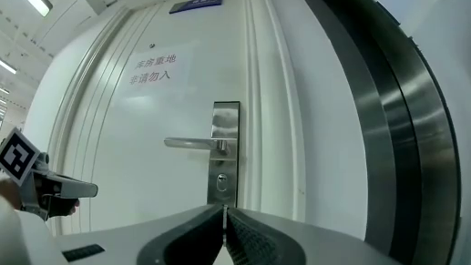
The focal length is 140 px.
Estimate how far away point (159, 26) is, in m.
0.530
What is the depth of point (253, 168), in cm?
28.0
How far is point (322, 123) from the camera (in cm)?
29.1
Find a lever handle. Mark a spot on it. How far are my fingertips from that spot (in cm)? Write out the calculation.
Where the fingertips would meet: at (221, 202), depth ≈ 10.7 cm
Lever handle: at (175, 142), depth ≈ 27.6 cm
Ahead = object depth - fingertip depth = 27.6 - 10.7 = 16.9 cm
Right of the fingertips ≈ -10.7 cm
Down from the fingertips ≈ -4.4 cm
Distance = sqrt(ahead^2 + right^2 + down^2) = sqrt(16.9^2 + (-10.7)^2 + (-4.4)^2) = 20.5 cm
